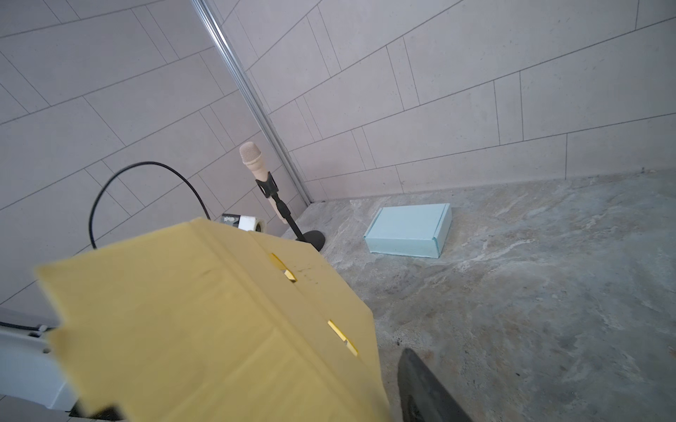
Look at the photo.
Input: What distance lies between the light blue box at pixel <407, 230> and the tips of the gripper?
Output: 41.5 centimetres from the fingertips.
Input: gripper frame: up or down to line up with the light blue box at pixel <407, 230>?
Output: Move the gripper down.
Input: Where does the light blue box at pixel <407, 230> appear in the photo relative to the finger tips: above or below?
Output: In the photo, the light blue box at pixel <407, 230> is above the finger tips.
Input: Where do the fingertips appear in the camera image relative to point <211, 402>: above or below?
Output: The fingertips appear above point <211, 402> in the camera image.
